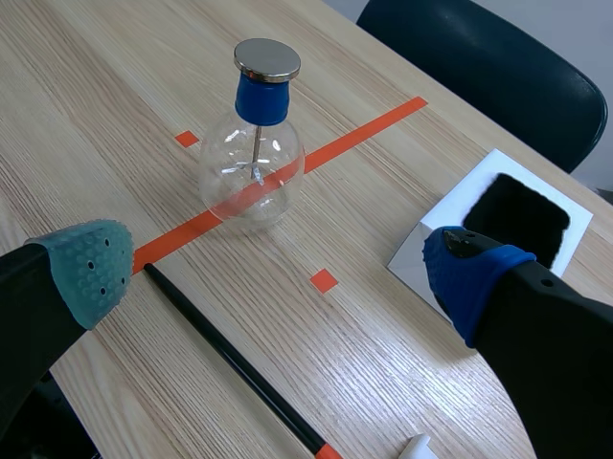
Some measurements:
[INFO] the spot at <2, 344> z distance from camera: 75 mm
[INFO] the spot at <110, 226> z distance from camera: 105 mm
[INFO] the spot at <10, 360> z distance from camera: 76 mm
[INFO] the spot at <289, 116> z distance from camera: 464 mm
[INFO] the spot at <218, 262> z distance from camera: 335 mm
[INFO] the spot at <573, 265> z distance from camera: 422 mm
